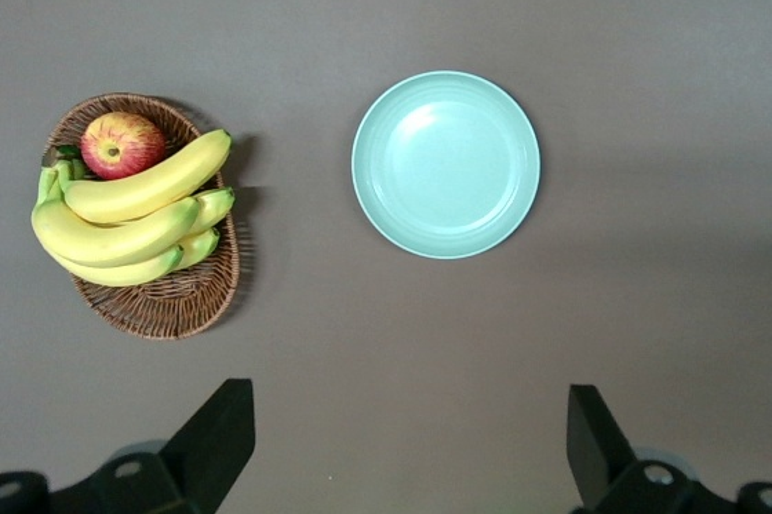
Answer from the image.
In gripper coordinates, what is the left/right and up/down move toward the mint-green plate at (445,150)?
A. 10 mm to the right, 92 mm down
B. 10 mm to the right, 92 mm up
B. 10 mm to the right, 92 mm up
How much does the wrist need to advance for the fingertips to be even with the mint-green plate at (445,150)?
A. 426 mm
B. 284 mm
A. 426 mm
